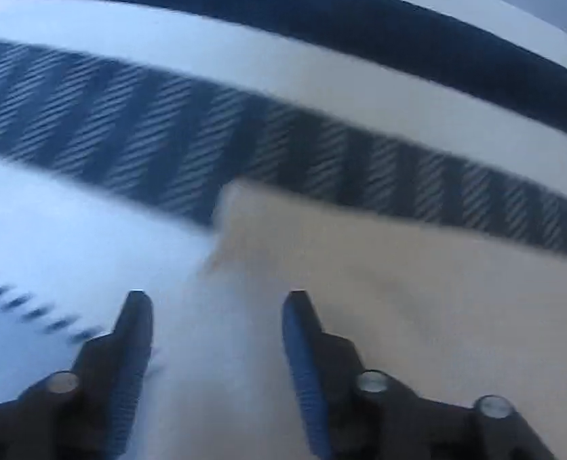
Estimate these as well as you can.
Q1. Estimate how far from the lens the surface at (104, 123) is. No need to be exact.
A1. Approx. 23 cm

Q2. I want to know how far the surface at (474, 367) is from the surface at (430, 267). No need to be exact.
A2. Approx. 6 cm

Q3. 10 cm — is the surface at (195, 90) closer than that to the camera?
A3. No

